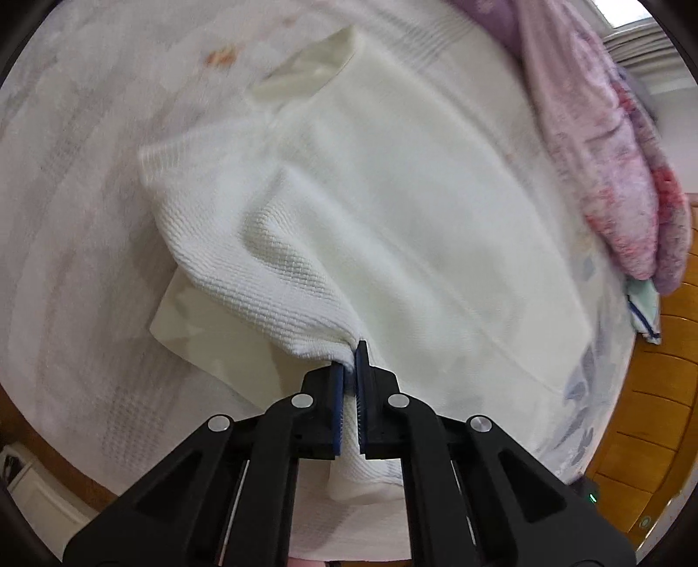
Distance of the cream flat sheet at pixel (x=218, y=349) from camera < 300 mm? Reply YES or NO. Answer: YES
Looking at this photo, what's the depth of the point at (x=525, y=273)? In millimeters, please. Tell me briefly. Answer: Roughly 258 mm.
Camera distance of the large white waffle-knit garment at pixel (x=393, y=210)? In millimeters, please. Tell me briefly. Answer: 195 mm, roughly.
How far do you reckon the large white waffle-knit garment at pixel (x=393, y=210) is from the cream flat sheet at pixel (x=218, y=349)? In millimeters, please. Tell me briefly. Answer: Best guess: 157 mm.
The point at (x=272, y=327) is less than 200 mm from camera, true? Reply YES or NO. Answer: YES
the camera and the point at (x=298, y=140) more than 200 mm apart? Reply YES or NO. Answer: NO
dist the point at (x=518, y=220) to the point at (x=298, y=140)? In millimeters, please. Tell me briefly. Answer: Somewhere around 251 mm.
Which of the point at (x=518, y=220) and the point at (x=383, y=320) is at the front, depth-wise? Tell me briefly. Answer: The point at (x=383, y=320) is nearer.
